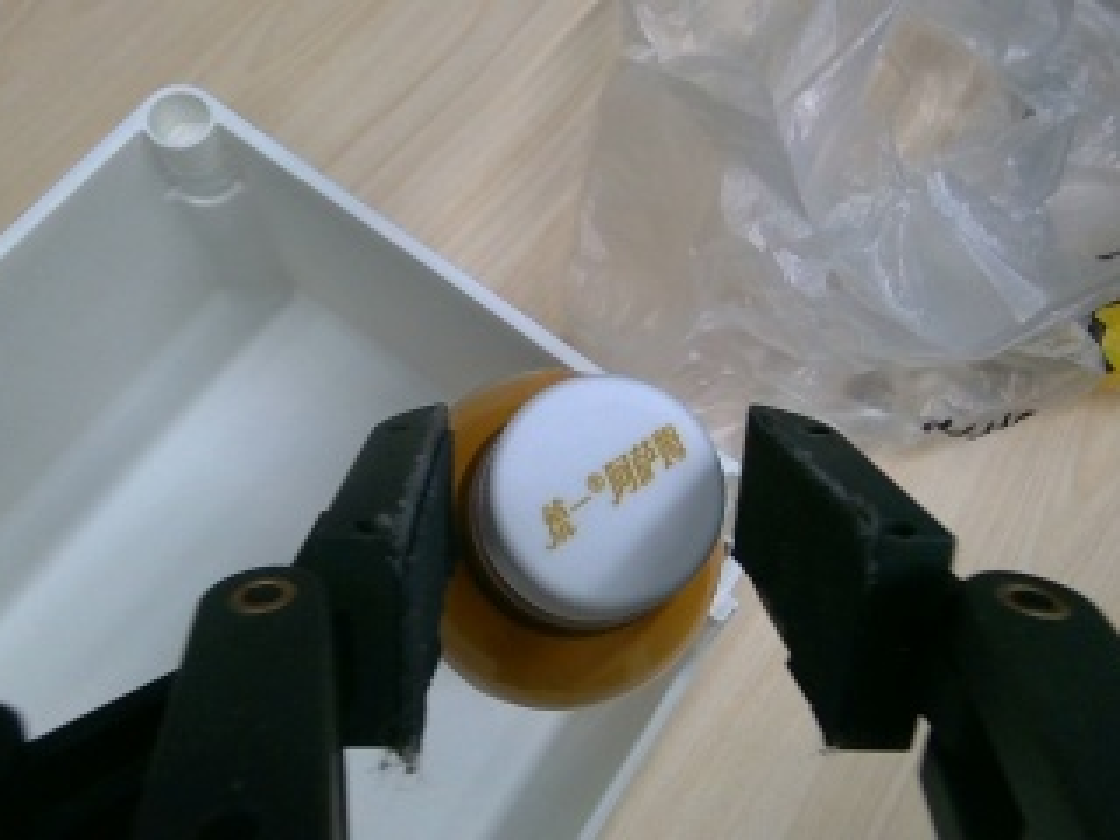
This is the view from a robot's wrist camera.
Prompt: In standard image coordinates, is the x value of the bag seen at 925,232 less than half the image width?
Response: no

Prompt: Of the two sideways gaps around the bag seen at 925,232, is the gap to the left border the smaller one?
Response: no

